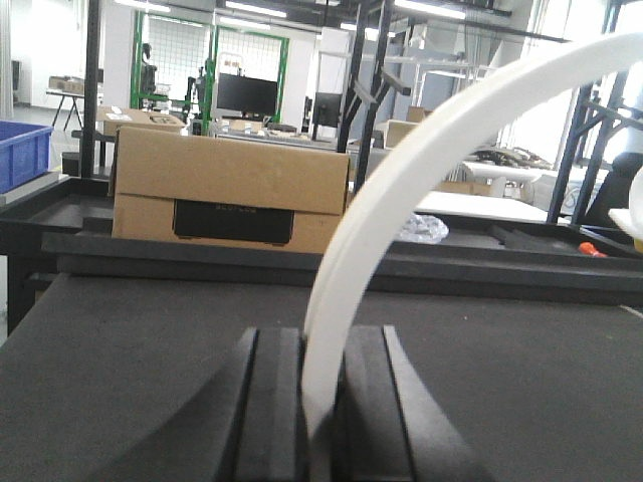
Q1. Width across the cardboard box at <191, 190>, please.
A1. The cardboard box at <191, 190>: about 8.2 inches.

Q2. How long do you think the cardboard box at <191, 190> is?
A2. Probably 17.6 inches.

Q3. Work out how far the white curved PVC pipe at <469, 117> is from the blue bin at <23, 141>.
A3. ~66.0 inches

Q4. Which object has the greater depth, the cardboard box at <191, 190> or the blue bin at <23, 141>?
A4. The farther one is the blue bin.

